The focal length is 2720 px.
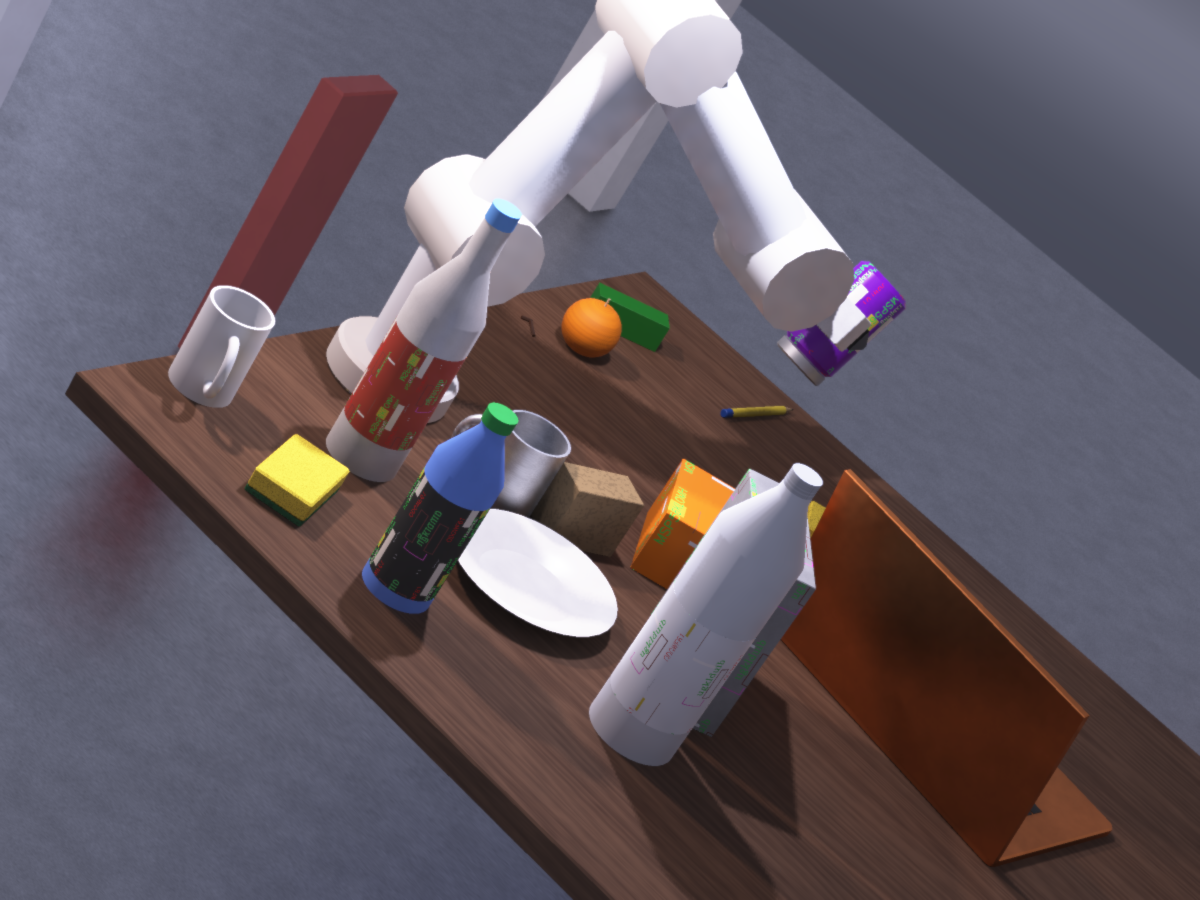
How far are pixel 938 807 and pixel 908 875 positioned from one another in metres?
0.134

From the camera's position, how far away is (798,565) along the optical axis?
2.364m

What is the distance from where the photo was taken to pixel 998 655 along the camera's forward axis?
254.0cm

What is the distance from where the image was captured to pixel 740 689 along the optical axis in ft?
8.259

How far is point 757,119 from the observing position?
2668 mm

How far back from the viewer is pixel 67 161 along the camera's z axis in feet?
16.090

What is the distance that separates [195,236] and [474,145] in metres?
1.125

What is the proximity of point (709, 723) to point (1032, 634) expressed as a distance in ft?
2.190

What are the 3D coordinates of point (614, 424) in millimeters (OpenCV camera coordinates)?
(16, -28, 2962)

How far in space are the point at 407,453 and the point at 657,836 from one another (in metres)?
0.474

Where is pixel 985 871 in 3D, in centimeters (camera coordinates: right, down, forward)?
(37.0, 40.4, 260.6)

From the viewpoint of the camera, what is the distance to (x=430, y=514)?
239.8 cm

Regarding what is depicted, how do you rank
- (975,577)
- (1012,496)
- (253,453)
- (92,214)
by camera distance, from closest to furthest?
1. (253,453)
2. (975,577)
3. (92,214)
4. (1012,496)

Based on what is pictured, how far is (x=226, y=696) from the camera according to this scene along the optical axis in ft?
12.694

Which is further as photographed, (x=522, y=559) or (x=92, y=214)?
(x=92, y=214)

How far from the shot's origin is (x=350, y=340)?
2729 mm

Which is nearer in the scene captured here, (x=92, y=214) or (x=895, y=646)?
(x=895, y=646)
